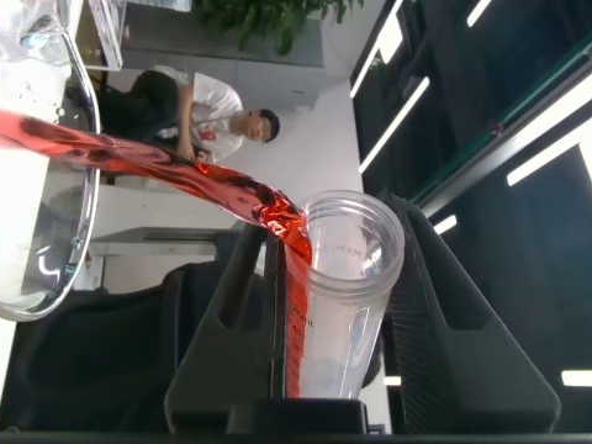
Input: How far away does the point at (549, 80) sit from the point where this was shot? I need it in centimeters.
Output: 257 centimeters
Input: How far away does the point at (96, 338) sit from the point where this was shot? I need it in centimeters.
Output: 78 centimeters
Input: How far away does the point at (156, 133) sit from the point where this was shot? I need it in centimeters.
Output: 211 centimeters
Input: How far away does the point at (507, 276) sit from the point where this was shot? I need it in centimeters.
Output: 338 centimeters
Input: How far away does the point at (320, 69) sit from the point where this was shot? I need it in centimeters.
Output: 329 centimeters
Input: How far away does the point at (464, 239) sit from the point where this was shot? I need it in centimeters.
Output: 384 centimeters
